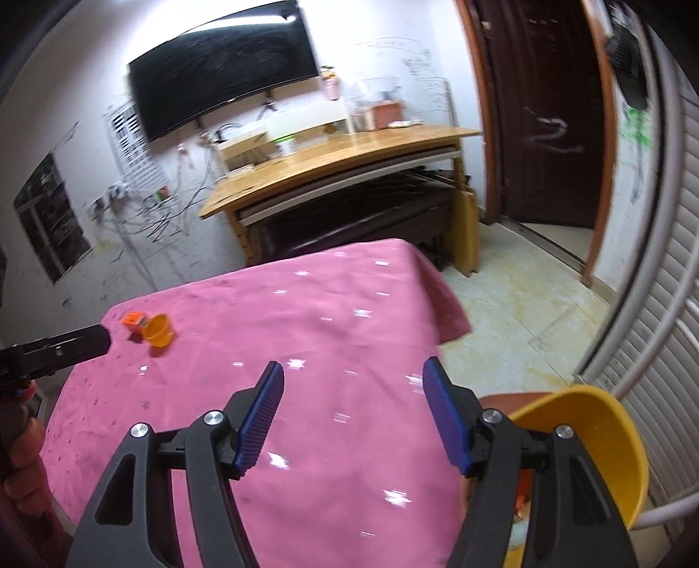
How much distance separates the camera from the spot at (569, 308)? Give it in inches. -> Approximately 39.1 inches.
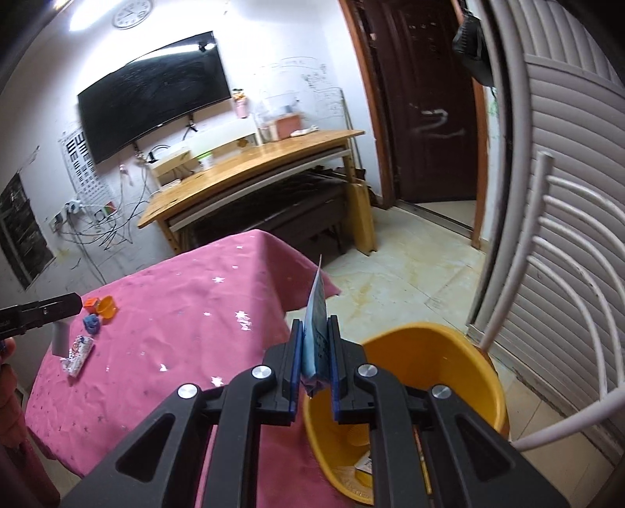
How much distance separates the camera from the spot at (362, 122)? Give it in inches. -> Approximately 63.6 inches.
